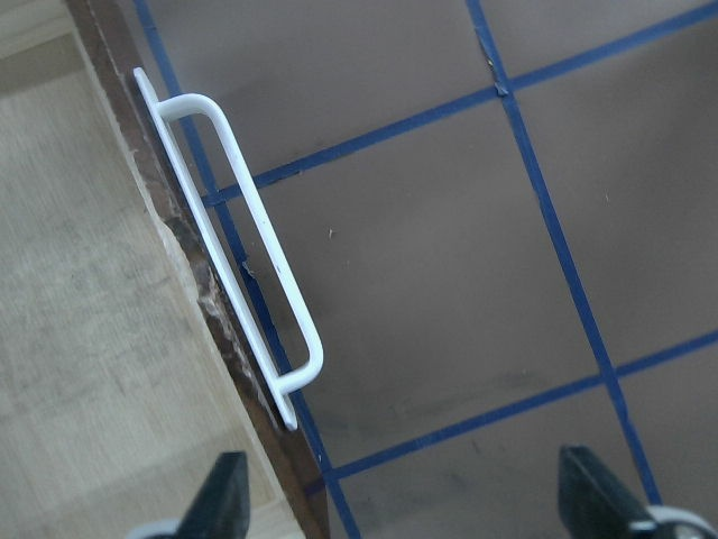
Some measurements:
Input: how far do the fingers have to go forward to get to the white bar handle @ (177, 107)
[millimeters] No need to be exact. Just the number.
Output: 115
Input: Which way should I jog the tool to line it up with the white bar handle, left or right?
Output: left
